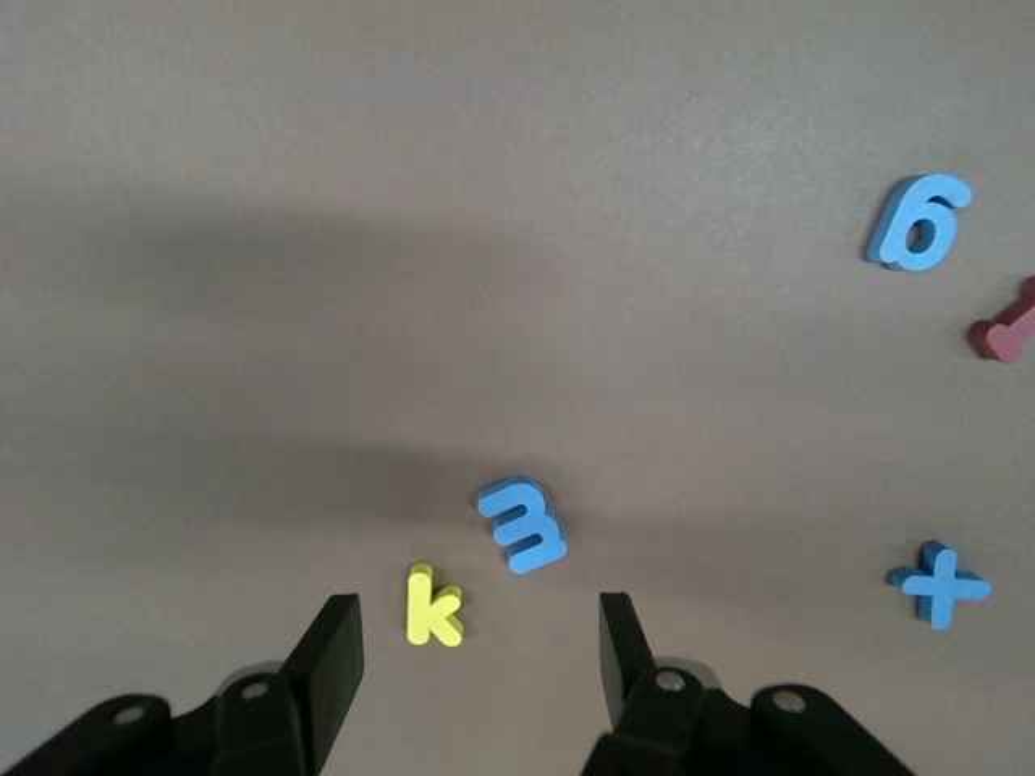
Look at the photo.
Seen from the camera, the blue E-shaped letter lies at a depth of 24 centimeters.
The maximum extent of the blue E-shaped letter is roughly 4 centimeters.
